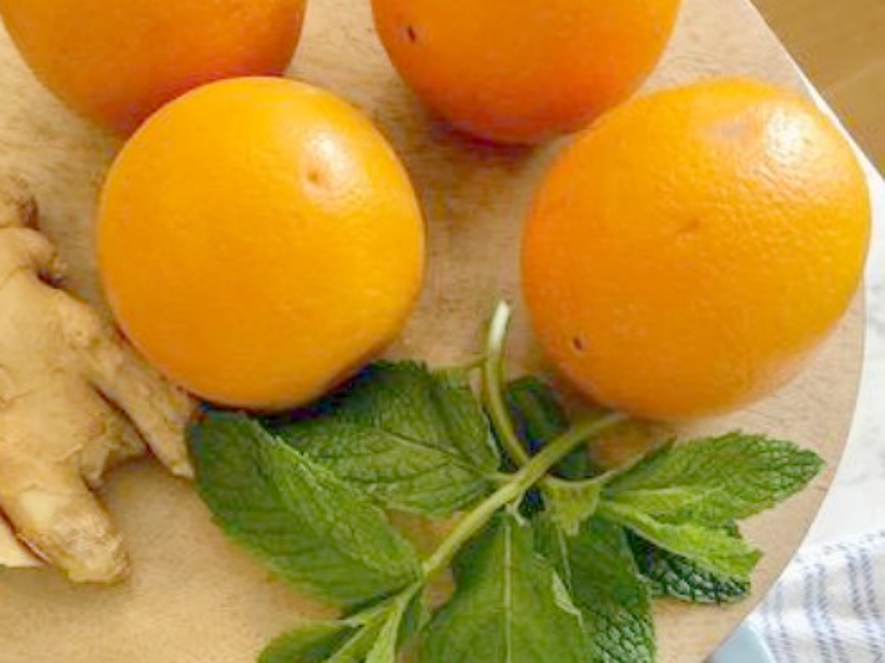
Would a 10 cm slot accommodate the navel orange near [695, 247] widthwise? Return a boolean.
true
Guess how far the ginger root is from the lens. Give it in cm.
59.4 cm
